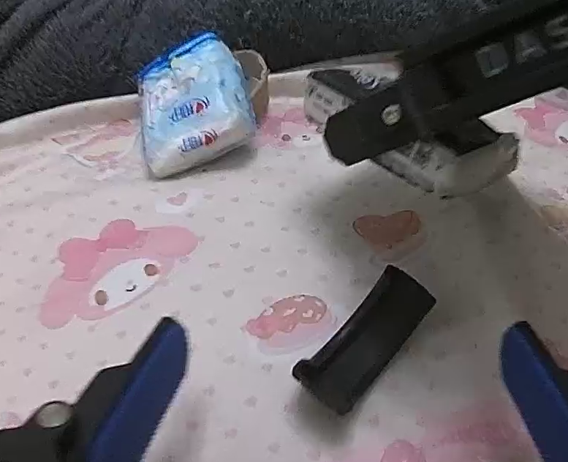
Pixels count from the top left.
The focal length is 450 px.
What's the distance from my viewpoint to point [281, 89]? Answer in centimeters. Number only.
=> 27.3
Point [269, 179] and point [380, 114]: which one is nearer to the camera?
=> point [380, 114]
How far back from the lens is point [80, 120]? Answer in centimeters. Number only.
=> 24.6
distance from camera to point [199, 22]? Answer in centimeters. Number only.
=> 24.8
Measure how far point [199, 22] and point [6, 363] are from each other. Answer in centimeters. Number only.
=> 21.1
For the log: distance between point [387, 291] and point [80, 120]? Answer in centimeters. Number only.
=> 20.6
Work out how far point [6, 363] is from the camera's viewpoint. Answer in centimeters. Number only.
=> 14.7
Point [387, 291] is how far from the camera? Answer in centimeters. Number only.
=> 14.3
